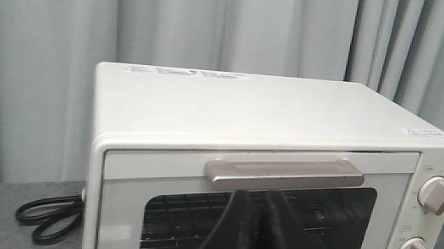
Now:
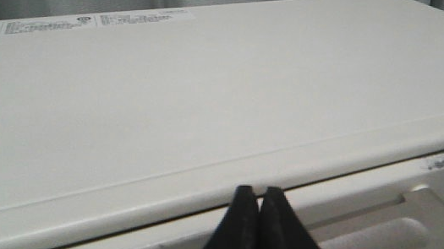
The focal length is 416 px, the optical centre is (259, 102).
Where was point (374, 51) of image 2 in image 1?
[341, 110]
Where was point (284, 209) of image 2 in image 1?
on the gripper
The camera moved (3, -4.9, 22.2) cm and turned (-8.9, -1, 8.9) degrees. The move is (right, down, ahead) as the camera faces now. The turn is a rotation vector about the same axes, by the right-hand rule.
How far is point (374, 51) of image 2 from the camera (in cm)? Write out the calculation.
In image 1: (341, 110)
Lens distortion: small
Without the rotation = (341, 110) rotated by (8.9, 1, -8.9) degrees = (345, 32)
Shift in x = 345 − 374 = -29 px
Pixels from centre = 345 − 259 = 86 px
Depth = (focal length × move right − pixels from centre × move ahead) / shift = (416 × 3 − 86 × 22.2) / (-29) = (1248 − 1909.2) / (-29) = -661.2 / (-29) = 22.8 cm
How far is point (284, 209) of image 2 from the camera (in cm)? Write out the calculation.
In image 1: it moves with the camera, so can't triangulate
Depth by eye ≈ 9.9 cm
